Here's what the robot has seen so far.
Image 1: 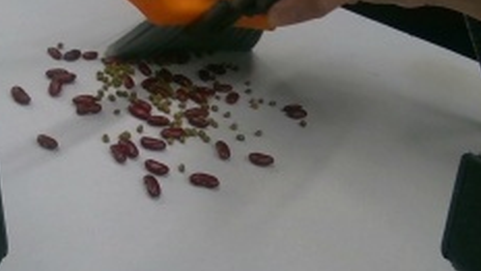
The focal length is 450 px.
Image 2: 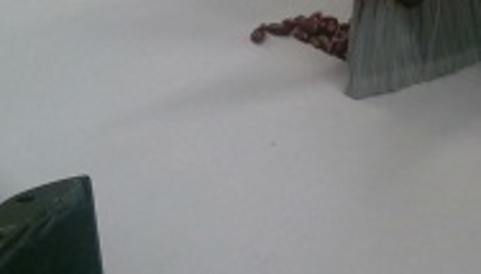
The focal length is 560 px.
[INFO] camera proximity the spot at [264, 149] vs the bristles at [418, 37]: The spot at [264, 149]
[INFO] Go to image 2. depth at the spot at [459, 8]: 36.0 cm
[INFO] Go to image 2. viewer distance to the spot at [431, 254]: 22.6 cm
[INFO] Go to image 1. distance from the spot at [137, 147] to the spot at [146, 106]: 4.6 cm
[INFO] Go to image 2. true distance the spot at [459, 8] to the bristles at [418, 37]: 4.4 cm
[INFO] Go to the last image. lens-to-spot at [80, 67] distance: 31.2 cm
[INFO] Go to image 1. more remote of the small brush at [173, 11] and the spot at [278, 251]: The small brush at [173, 11]
